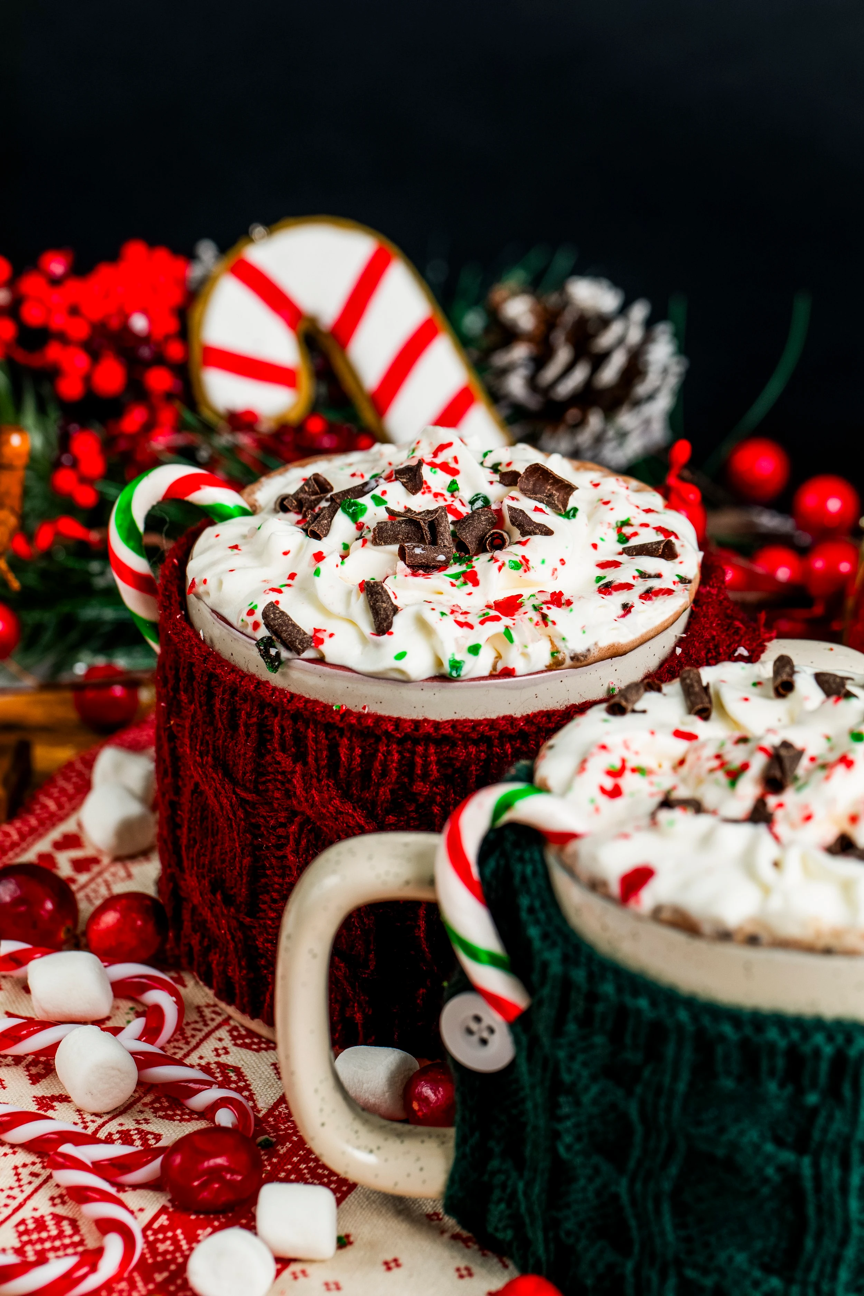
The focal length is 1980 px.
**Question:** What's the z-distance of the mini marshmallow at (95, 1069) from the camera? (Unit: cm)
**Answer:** The camera is 31.0 centimeters from the mini marshmallow at (95, 1069).

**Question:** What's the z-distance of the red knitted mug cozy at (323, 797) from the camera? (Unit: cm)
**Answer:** The camera is 30.5 centimeters from the red knitted mug cozy at (323, 797).

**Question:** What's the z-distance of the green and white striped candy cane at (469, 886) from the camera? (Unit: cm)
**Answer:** The camera is 26.2 centimeters from the green and white striped candy cane at (469, 886).

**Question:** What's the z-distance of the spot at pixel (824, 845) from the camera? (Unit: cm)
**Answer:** The camera is 25.8 centimeters from the spot at pixel (824, 845).

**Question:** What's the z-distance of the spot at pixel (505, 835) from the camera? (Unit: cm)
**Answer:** The camera is 26.6 centimeters from the spot at pixel (505, 835).

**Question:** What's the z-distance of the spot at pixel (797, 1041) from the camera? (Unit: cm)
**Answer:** The camera is 24.7 centimeters from the spot at pixel (797, 1041).

